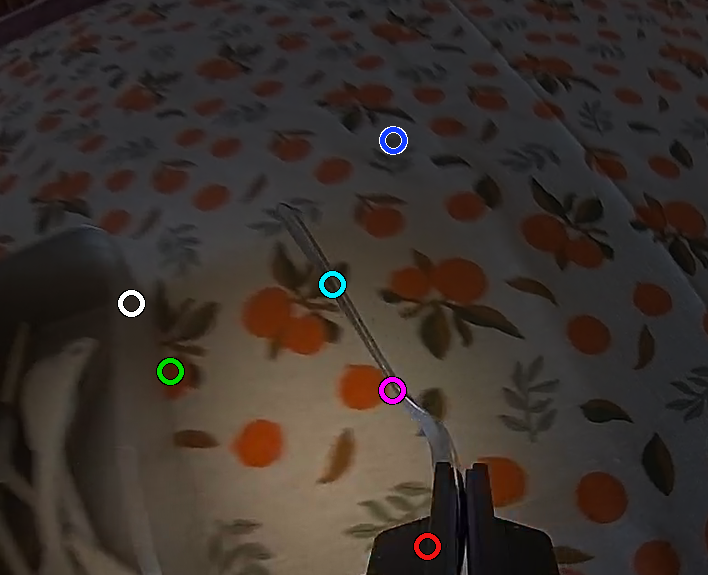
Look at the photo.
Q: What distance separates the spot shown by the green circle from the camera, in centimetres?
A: ~24.6 centimetres
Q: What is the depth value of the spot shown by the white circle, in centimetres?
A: ~22.4 centimetres
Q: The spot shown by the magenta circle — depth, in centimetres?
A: ~22.9 centimetres
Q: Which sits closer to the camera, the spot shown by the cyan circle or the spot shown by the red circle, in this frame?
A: The spot shown by the red circle
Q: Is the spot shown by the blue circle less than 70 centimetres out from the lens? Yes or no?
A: Yes
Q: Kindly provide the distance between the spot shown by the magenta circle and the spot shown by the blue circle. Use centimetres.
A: ~16.5 centimetres
